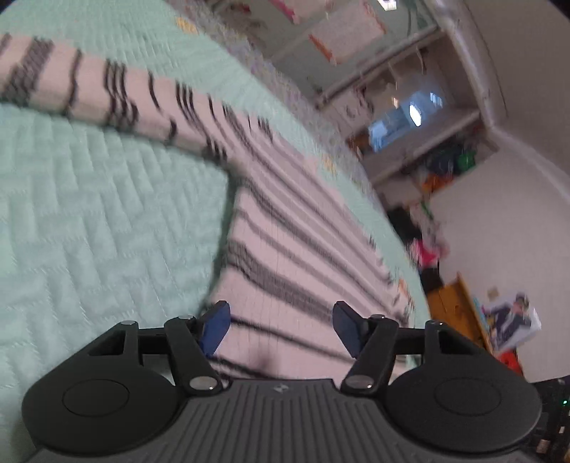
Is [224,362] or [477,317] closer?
[224,362]

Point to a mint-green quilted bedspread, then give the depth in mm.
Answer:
[93,221], 108 mm

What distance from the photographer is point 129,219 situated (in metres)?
0.13

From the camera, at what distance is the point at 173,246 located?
146 millimetres

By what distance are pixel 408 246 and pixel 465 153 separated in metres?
1.51

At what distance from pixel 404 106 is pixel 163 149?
322.1 centimetres

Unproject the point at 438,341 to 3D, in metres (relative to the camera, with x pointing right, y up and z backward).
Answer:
(0.053, -0.034, -0.073)

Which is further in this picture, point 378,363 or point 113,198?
point 113,198

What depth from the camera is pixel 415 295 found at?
74.3cm

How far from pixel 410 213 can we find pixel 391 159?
0.74 m

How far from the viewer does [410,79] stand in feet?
7.58

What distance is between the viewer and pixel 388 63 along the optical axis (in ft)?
5.97

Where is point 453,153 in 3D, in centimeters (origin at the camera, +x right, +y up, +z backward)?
(188.3, 95.3, -233.1)

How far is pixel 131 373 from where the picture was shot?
2.29 inches

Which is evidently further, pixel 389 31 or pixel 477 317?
pixel 389 31

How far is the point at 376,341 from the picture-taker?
0.08 meters

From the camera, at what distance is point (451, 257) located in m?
1.93

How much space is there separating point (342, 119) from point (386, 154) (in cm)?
89.6
